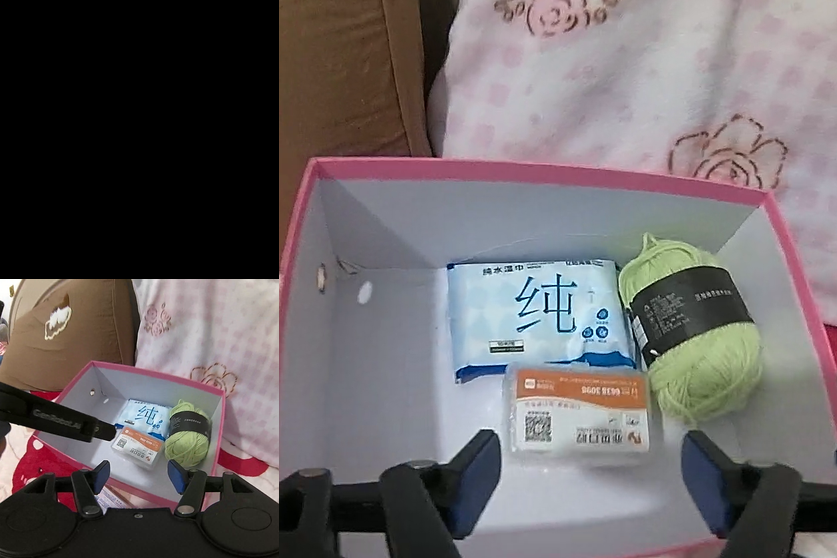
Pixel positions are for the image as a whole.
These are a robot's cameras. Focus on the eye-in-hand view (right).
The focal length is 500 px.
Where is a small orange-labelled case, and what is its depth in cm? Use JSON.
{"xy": [579, 414], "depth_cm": 28.5}
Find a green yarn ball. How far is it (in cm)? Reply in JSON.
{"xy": [699, 345], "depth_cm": 29.2}
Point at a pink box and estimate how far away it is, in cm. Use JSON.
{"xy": [296, 286], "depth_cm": 21.0}
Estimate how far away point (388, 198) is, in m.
0.260
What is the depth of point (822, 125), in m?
0.300
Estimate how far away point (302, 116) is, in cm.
22.9
